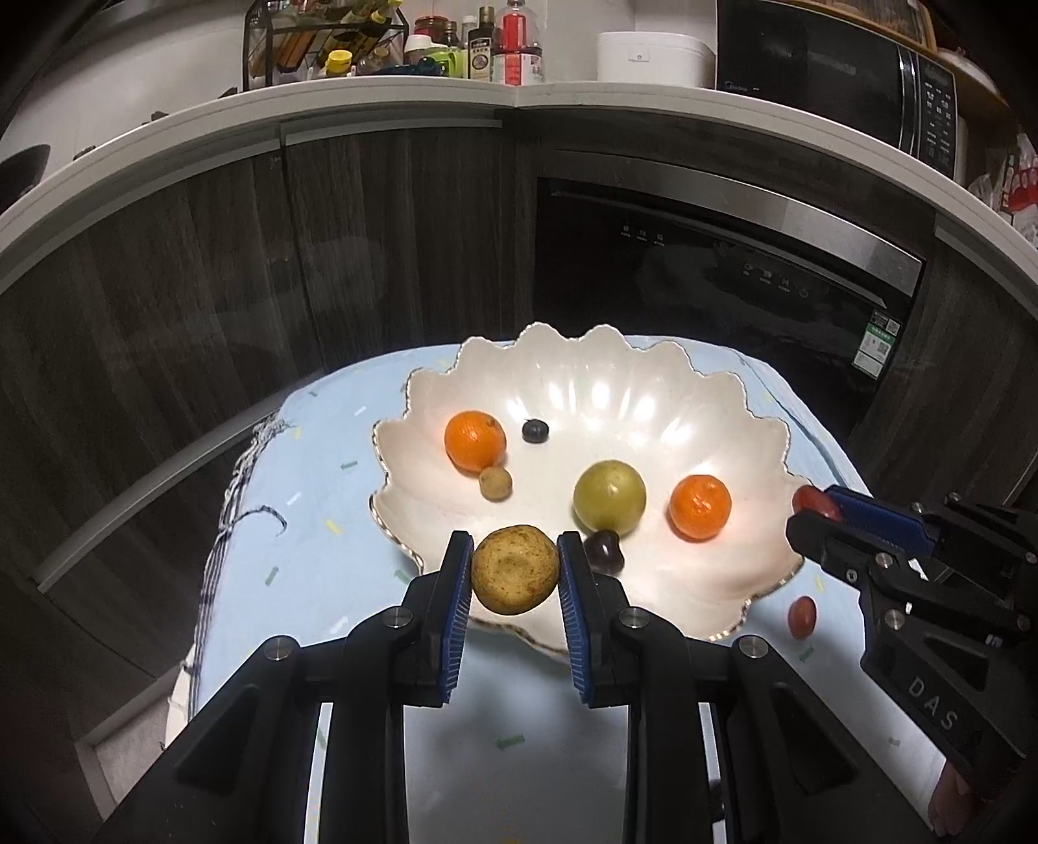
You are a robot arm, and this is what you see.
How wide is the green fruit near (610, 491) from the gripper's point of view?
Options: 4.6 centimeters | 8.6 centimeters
4.6 centimeters
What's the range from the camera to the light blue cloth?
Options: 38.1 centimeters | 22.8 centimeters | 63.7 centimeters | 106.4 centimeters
22.8 centimeters
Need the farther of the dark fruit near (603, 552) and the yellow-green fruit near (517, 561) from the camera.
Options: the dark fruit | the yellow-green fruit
the dark fruit
